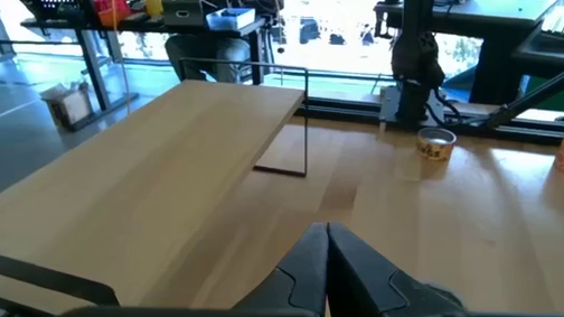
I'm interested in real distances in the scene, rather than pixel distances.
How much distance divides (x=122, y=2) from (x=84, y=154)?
85.46 inches

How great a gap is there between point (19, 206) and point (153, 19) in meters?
2.04

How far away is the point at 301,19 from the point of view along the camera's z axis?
3.30m

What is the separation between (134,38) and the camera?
3521mm

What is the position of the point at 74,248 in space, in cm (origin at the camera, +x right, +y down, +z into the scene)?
(-15.3, 6.6, 26.6)

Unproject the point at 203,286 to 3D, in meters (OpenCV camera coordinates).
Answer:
(-0.092, 0.149, 0.417)

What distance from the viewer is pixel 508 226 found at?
479 millimetres

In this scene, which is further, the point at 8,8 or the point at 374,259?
the point at 8,8

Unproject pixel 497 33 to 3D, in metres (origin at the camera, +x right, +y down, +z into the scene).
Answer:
(0.577, -0.335, 0.967)

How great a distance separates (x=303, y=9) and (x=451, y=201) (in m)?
3.05

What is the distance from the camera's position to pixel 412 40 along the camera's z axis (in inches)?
25.43

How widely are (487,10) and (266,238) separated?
96.6 centimetres

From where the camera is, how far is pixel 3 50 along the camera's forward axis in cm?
385.3

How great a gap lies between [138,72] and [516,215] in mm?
3608

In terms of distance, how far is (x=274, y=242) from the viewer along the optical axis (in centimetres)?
47.4

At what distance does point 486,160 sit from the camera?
0.63 metres

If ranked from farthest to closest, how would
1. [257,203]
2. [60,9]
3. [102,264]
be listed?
[60,9], [257,203], [102,264]

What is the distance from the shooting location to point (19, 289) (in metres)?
0.23

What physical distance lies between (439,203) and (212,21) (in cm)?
172.9

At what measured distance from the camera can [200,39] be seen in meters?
2.24

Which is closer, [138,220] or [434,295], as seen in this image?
[434,295]

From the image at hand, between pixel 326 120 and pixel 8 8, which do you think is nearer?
pixel 326 120

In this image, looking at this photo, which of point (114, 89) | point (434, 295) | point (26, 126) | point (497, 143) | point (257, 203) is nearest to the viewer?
point (434, 295)
